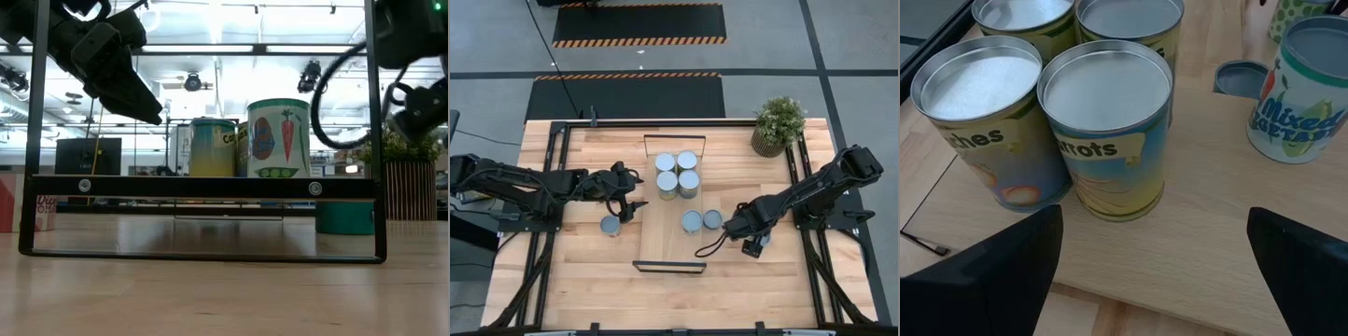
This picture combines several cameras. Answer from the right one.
| pixel (x=1090, y=276)-to-pixel (x=1325, y=177) depth gap | 3.0 cm |
| distance the cans at (x=1103, y=121) to pixel (x=1325, y=177) | 19.1 cm |
| less depth (pixel (x=1063, y=265) vs pixel (x=1112, y=144)) | pixel (x=1112, y=144) |
| camera depth of the cans at (x=1103, y=121) | 14.0 cm |
| real distance pixel (x=1090, y=276) to pixel (x=1055, y=265) | 10.8 cm |
| pixel (x=989, y=56) camera range | 17.6 cm |
